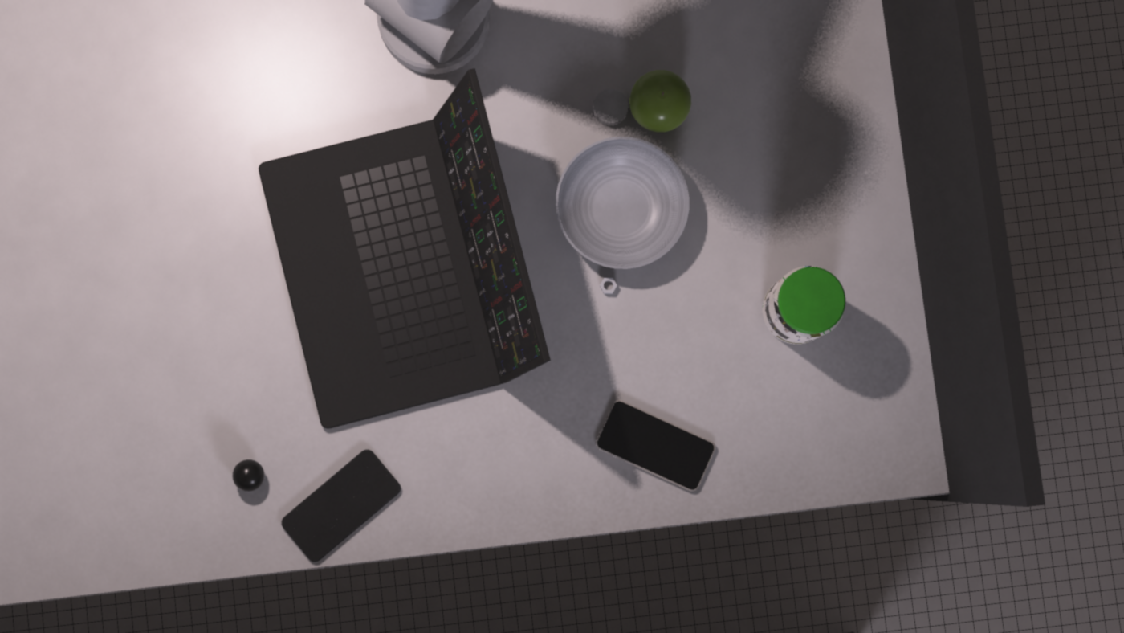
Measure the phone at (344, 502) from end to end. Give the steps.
Real span ≈ 14.4 cm
Edges: (296, 543), (385, 468)
Span in the image = √((385 - 296)² + (543 - 468)²) = 116 px
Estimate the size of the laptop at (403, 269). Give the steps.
Real span ≈ 34.9 cm
Edges: (369, 136), (437, 400)
Span in the image = √((437 - 369)² + (400 - 136)²) = 273 px
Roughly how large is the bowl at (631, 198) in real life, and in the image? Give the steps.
Real span ≈ 16.6 cm
Edges: (560, 223), (685, 181)
Span in the image = √((685 - 560)² + (223 - 181)²) = 132 px
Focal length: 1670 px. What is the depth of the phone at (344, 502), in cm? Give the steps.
Distance = focal length · real span / span in the image = 1670 · 14.4 / 116 = 207.3 cm
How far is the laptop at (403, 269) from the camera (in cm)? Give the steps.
Distance = focal length · real span / span in the image = 1670 · 34.9 / 273 = 213.5 cm
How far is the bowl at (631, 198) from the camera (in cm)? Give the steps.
Distance = focal length · real span / span in the image = 1670 · 16.6 / 132 = 210.0 cm
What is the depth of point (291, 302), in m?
2.10
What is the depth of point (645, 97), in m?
2.08
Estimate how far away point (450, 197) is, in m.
2.12
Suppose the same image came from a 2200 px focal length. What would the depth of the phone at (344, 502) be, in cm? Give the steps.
Distance = focal length · real span / span in the image = 2200 · 14.4 / 116 = 273.1 cm
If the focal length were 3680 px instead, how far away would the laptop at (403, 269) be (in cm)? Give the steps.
Distance = focal length · real span / span in the image = 3680 · 34.9 / 273 = 470.4 cm
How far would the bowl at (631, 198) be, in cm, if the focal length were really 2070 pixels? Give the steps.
Distance = focal length · real span / span in the image = 2070 · 16.6 / 132 = 260.3 cm
